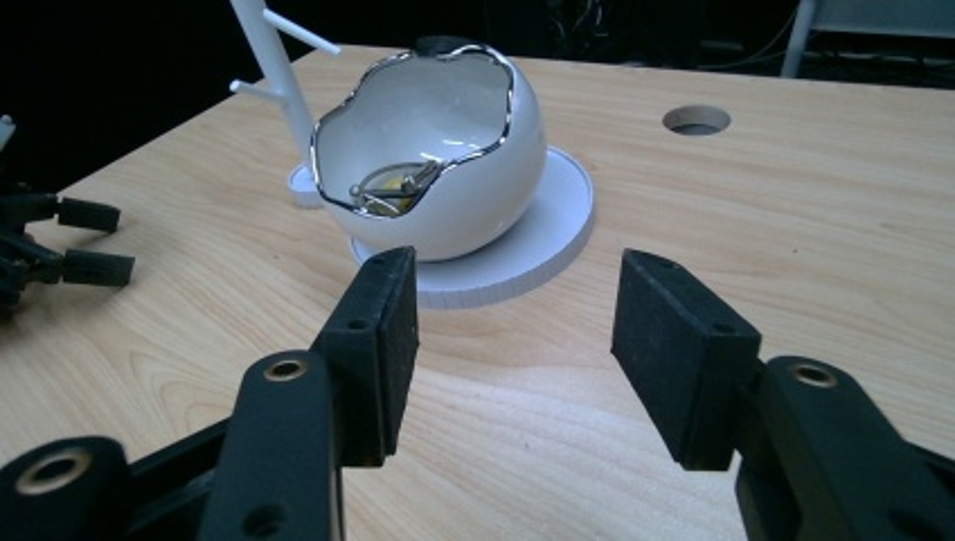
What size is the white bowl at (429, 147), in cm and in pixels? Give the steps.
Actual size ≈ 13.2 cm
Edge pixels: (314, 178), (544, 132)
Apparent size = sqrt((544 - 314)^2 + (178 - 132)^2) = 235 px
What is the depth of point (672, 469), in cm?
20.1
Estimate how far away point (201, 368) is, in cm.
29.0
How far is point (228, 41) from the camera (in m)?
0.990
